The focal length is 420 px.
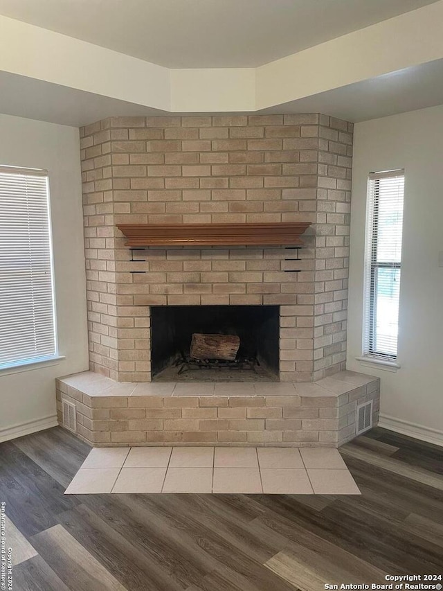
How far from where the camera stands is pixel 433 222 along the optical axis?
3.01 metres

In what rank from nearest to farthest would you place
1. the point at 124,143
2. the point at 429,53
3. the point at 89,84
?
the point at 429,53
the point at 89,84
the point at 124,143

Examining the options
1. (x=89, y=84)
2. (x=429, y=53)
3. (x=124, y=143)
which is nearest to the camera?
(x=429, y=53)

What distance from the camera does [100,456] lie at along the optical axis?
9.57 ft

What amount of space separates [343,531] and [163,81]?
2989 mm

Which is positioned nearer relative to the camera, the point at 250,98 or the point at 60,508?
the point at 60,508

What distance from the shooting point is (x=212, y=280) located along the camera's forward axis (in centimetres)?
322

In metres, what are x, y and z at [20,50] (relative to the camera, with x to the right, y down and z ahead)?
(-1.11, -1.35, 2.31)

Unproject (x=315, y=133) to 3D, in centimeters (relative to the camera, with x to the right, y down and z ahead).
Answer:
(69, -120, 309)

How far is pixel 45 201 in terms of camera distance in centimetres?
333

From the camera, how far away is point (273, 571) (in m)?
1.89

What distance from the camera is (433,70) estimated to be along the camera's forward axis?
2.31 m

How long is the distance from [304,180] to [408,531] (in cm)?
232

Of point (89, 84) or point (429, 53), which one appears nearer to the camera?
point (429, 53)

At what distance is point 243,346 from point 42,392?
5.67 ft

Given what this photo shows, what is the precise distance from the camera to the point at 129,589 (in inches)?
70.9

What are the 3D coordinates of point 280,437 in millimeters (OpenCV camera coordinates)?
(428, 1026, 3025)

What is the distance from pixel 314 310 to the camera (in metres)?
3.24

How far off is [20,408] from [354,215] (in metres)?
3.08

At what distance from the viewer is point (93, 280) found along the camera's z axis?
137 inches

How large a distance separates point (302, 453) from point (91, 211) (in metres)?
2.46

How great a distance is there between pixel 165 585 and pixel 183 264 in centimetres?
205

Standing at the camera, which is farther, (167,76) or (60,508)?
(167,76)
